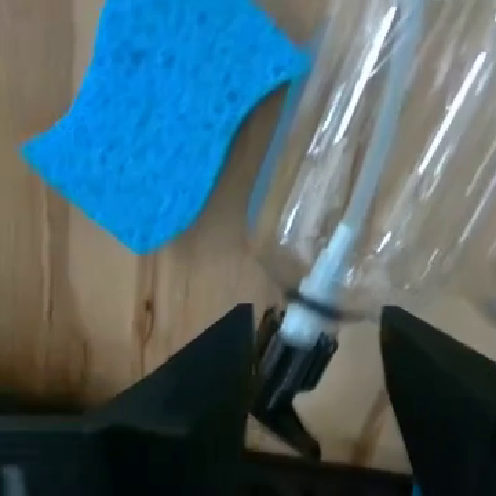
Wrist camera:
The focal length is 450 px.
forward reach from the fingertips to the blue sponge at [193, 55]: 7.6 cm.
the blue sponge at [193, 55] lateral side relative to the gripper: Left.
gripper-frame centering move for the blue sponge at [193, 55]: Left 4.3 cm; up 6.7 cm.
